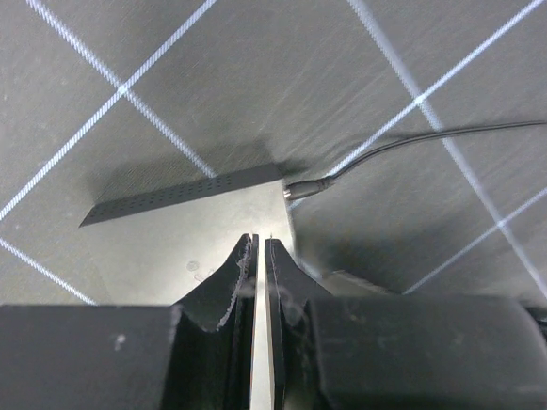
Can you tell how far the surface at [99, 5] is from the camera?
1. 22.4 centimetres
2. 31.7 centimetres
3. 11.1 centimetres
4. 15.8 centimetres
4
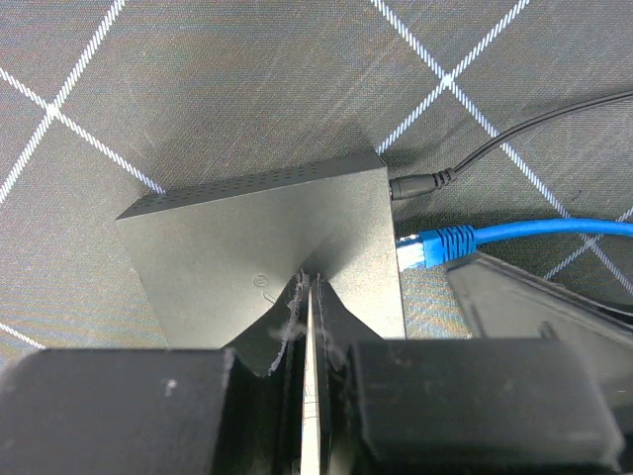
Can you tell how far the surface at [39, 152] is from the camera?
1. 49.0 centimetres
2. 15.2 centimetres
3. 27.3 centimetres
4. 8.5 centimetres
2
